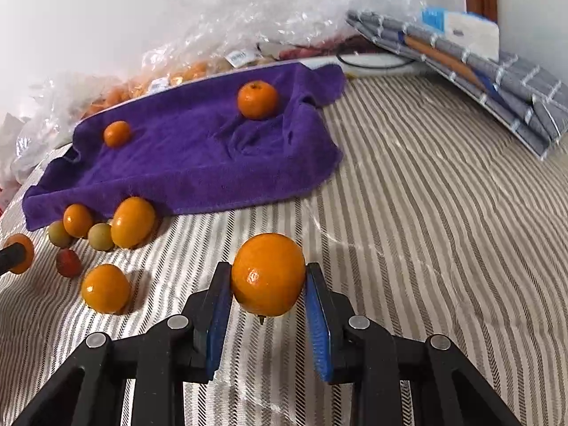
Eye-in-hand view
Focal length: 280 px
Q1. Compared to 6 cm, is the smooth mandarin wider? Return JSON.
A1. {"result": false}

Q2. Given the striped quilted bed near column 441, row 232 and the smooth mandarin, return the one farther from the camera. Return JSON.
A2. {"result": "striped quilted bed"}

